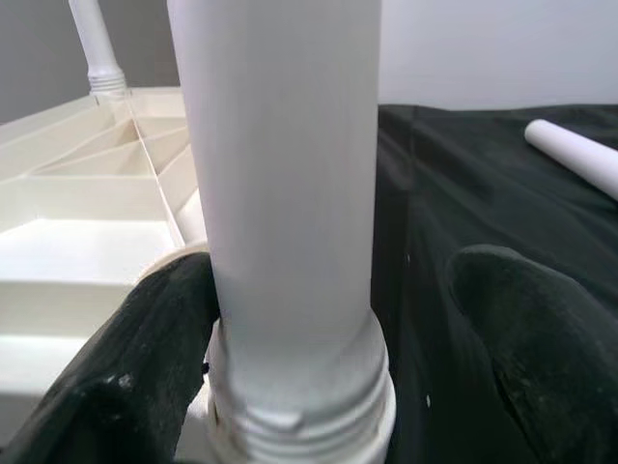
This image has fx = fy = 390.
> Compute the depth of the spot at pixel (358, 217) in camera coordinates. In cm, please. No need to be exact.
7 cm
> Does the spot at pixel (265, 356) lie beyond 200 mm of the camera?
no
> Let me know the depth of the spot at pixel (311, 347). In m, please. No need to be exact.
0.08 m
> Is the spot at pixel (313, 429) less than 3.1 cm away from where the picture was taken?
no
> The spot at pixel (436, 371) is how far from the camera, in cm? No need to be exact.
13 cm
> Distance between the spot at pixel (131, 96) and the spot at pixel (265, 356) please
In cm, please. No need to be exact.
46 cm
